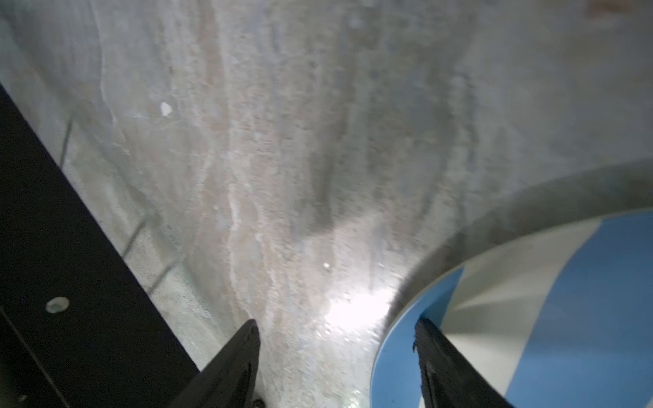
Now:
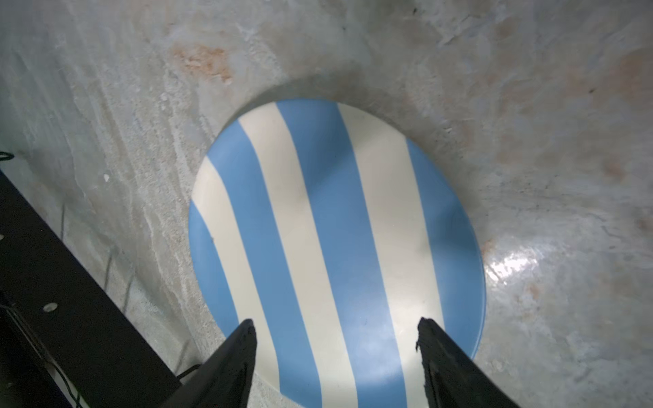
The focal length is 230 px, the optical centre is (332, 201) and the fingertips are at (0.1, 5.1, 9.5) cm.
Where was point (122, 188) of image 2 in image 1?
[194, 138]
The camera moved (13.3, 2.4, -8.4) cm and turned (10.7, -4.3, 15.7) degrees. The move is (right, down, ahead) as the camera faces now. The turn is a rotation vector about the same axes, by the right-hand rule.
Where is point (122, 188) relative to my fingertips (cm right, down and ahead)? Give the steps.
In image 1: (194, 138)
Lens distortion: small
Without the rotation = (194, 138) rotated by (-10.7, 4.3, -15.7) degrees = (213, 218)
Parallax in x = 213 − 122 = 91 px
Pixels from centre = 213 − 332 = -119 px
Depth = (focal length × move right − pixels from centre × move ahead) ÷ parallax = (230 × 13.3 − (-119) × (-8.4)) ÷ 91 = (3059 − 999.6) ÷ 91 = 2059.4 ÷ 91 = 22.6 cm
Right of the camera ≈ -20.8 cm
Down from the camera ≈ -1.2 cm
Offset = (right, down, depth) − fingertips = (-20.8, -1.2, 22.6) − (0.1, 5.1, 9.5) = (-20.9, -6.3, 13.1) cm
If I closed now, would that point be between the fingertips? no
